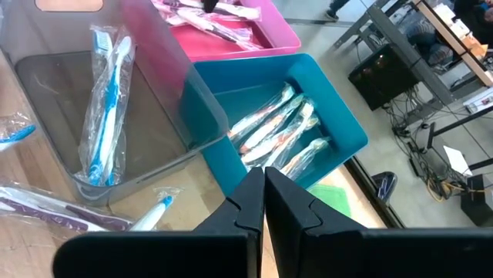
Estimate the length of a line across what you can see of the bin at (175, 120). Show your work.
True size ≈ 15.2 cm
Edges: (36, 115), (177, 42)
Apparent size = √((177 - 36)² + (115 - 42)²) = 159 px
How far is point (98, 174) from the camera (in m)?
0.206
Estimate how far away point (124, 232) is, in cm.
3.7
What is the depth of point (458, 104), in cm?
259.2
